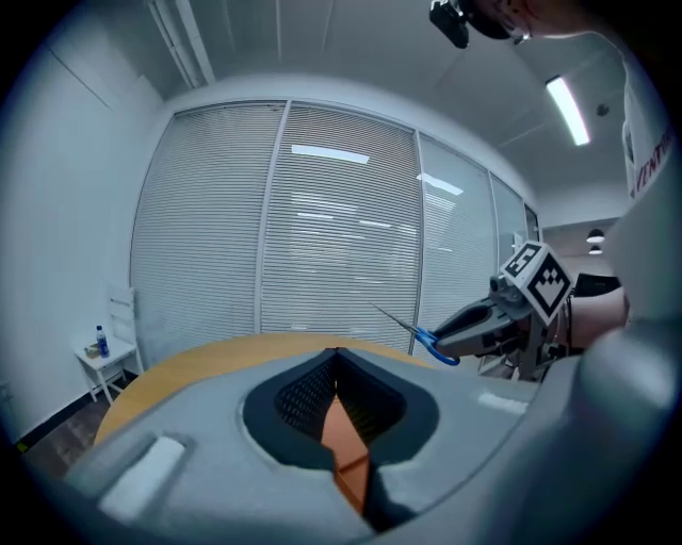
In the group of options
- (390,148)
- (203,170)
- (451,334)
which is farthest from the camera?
(390,148)

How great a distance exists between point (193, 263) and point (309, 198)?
84.9cm

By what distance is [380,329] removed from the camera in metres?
1.070

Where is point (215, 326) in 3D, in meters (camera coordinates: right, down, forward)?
(-0.785, 0.354, 0.836)

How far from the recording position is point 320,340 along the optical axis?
77.8 centimetres

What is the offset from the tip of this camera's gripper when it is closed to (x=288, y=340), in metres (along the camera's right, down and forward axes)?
(-0.264, 0.291, 0.624)

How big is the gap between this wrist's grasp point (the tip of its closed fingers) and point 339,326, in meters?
0.947

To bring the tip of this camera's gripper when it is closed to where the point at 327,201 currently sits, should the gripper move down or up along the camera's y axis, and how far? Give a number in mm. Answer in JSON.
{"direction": "up", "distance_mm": 491}

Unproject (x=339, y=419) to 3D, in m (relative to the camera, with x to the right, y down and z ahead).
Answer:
(-0.002, 0.283, 0.238)

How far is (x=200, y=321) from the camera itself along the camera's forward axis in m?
0.813

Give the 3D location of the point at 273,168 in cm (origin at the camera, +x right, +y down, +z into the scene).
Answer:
(-42.8, -65.2, 88.5)

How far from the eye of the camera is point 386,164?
106.1 cm

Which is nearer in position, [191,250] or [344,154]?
[191,250]

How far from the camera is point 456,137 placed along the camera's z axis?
1256mm

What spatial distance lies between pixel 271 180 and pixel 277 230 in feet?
1.088

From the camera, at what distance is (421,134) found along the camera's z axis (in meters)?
1.131

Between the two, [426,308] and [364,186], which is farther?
[426,308]

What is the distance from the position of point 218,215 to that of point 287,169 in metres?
0.521

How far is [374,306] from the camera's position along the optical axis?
3.463ft

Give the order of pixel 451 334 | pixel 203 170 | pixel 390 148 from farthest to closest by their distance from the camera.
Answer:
1. pixel 390 148
2. pixel 203 170
3. pixel 451 334

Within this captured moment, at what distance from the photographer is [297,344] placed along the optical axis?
2.302 feet

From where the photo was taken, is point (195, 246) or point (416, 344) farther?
point (416, 344)

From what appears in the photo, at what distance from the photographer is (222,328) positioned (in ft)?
2.771

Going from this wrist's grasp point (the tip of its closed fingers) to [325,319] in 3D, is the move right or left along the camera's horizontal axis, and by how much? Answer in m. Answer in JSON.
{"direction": "left", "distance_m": 0.101}

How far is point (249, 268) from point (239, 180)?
58.2 centimetres

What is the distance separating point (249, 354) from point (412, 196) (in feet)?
4.616

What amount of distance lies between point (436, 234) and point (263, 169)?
53.04 inches
